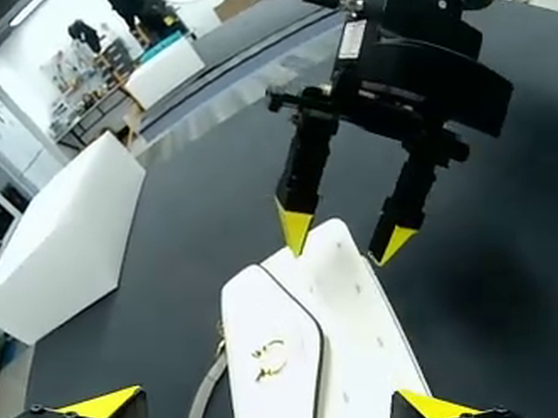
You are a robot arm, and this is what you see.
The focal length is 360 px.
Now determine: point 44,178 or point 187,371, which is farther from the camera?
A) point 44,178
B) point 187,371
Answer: A)
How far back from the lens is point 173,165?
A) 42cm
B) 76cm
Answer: B)
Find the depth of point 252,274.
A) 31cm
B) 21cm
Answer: A)
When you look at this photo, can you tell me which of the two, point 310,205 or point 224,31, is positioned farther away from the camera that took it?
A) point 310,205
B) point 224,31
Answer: B)
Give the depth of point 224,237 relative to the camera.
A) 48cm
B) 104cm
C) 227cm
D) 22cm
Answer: A)
